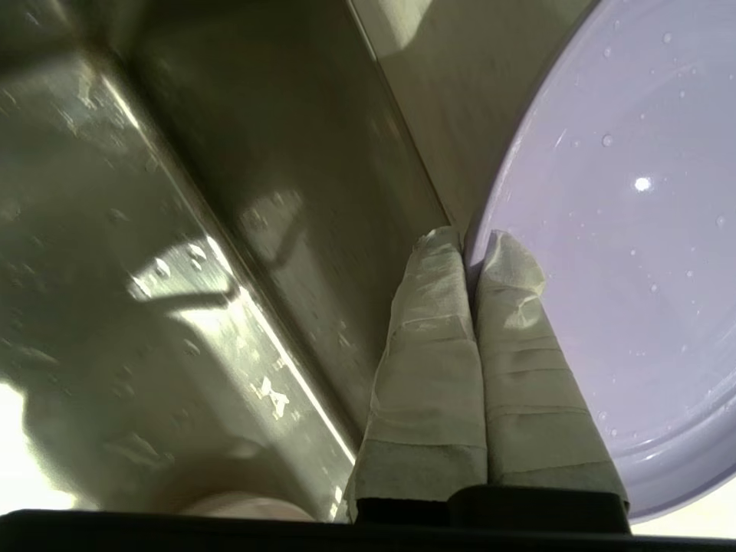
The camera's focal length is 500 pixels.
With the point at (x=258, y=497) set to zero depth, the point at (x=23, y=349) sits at -5.2 cm.
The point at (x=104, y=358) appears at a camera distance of 30.0 cm.
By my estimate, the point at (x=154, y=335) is 31.1 cm from the camera.
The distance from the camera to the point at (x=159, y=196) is 30.7 cm.
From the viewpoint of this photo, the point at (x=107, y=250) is 29.9 cm away.
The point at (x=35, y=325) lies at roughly 28.7 cm from the camera.
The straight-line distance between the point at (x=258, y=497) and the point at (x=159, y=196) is 20.6 cm.
